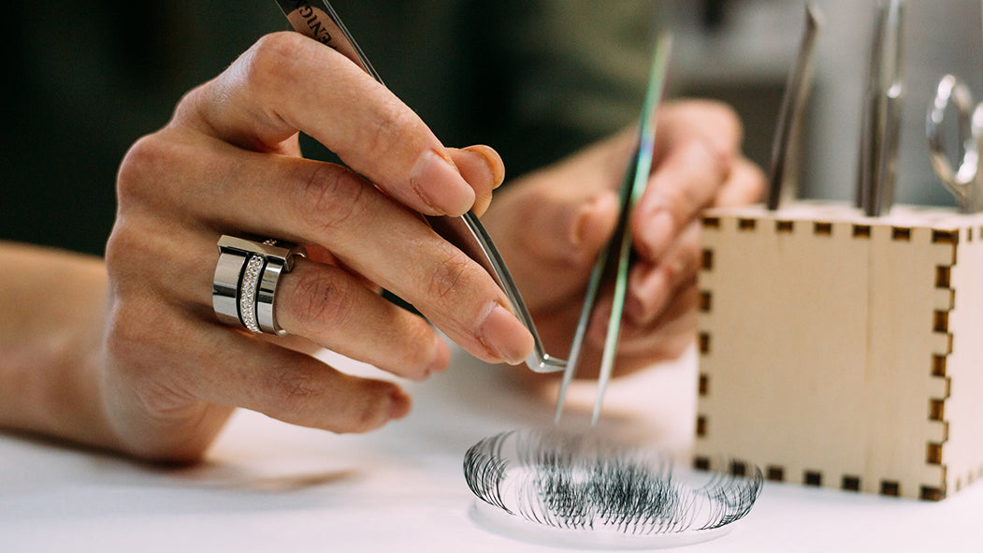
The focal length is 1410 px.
Between the scissor handle ring seen at 965,134 and the silver ring seen at 251,281, the object deeper in the scene is the scissor handle ring.
The scissor handle ring seen at 965,134 lies at a distance from the surface at 235,252 of about 21.1 cm.
Checking the pointed tweezers seen at 617,240 against the laser-cut wooden box seen at 860,346, the one with less depth is the laser-cut wooden box.
The depth of the surface at 235,252 is 33.5 cm.
Along the camera's viewing axis, the surface at 136,415 is 36.1 cm out.
From where the picture was taken, the surface at 276,147 is about 34.6 cm away.
The surface at 805,288 lies at roughly 36.3 cm from the camera.
The pointed tweezers seen at 617,240 lies at a distance from the laser-cut wooden box seen at 860,346 of about 8.7 cm.
